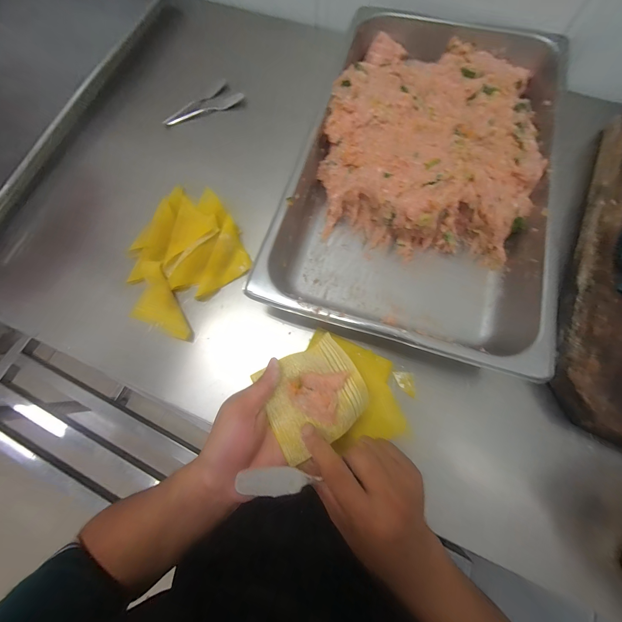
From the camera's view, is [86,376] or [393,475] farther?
[86,376]

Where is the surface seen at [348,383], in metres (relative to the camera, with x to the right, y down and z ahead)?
(0.038, 0.072, 0.265)

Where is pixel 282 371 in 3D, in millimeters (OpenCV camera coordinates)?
(-29, 61, 267)

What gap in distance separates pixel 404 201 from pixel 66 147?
0.54 meters

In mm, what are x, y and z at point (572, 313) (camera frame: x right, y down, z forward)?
(308, 3, 312)

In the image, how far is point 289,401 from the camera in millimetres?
263

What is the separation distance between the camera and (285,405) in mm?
261

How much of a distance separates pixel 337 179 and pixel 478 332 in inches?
10.41

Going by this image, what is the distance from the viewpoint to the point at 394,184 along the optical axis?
1.064 feet

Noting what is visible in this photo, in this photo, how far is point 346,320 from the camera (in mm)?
277

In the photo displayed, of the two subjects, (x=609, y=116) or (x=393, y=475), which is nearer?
(x=393, y=475)

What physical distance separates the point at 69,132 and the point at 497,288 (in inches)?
26.79

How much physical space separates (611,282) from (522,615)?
564 millimetres

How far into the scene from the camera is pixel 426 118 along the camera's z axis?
0.35 m

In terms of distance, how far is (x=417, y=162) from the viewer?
331 millimetres

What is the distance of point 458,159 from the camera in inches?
13.03

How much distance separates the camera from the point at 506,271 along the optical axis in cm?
33.5

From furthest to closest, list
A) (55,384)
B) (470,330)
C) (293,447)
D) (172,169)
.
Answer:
1. (55,384)
2. (172,169)
3. (470,330)
4. (293,447)

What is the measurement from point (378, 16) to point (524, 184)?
35.8 cm

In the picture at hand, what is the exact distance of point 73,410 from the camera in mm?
841

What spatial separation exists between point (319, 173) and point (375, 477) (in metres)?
0.37

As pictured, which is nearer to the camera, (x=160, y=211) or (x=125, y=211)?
(x=160, y=211)

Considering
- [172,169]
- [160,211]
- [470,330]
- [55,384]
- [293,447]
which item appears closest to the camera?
[293,447]
